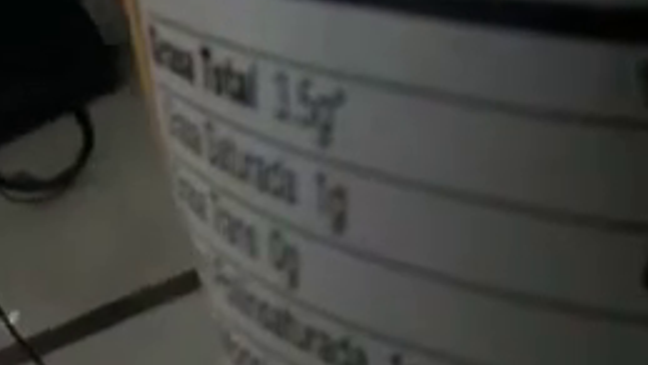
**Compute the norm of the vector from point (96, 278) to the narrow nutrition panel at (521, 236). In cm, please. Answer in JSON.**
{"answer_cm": 181.4}

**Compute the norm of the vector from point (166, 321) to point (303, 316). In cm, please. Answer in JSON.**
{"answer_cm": 161.0}

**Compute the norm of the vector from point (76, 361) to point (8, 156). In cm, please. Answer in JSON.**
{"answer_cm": 83.4}

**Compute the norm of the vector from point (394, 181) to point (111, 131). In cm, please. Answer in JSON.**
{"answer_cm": 222.5}

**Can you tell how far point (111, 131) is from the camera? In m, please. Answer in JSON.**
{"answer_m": 2.195}

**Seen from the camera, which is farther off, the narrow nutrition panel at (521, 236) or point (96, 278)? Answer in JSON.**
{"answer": "point (96, 278)"}

